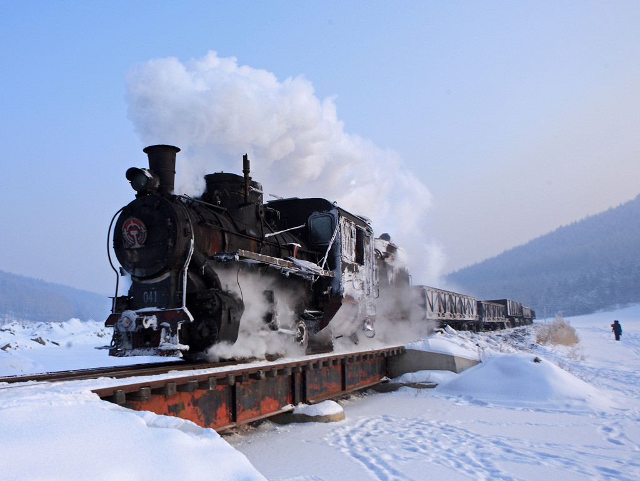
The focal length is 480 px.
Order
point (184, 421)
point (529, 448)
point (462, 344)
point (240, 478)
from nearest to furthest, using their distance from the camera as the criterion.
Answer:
point (240, 478)
point (184, 421)
point (529, 448)
point (462, 344)

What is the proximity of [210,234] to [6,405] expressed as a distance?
4.26 m

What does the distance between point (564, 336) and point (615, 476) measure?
21.7 meters

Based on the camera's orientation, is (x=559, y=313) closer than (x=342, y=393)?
No

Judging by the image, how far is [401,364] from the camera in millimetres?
12562

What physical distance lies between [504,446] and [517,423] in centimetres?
170

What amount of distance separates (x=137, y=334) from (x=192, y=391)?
1.76m

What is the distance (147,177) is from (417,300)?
539 inches

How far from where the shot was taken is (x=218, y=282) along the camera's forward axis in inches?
288

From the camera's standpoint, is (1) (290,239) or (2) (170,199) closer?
(2) (170,199)

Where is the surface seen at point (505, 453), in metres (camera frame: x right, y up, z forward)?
(2.32, -2.66, 5.97)

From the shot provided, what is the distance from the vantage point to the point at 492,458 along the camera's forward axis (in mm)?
5715

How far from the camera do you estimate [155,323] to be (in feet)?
21.7

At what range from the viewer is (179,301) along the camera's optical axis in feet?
22.6

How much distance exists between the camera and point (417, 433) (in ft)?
23.2

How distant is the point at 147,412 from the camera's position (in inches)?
159

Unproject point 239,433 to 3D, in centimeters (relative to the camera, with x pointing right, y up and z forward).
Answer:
(-120, -289, 713)

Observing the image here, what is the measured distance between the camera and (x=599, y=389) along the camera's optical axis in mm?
10992

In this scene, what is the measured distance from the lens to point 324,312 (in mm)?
9914

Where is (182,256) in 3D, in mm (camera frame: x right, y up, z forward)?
(-2013, -233, 6965)

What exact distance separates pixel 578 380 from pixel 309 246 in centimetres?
652

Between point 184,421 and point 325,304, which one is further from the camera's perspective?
point 325,304

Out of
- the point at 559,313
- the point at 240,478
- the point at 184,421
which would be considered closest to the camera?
the point at 240,478
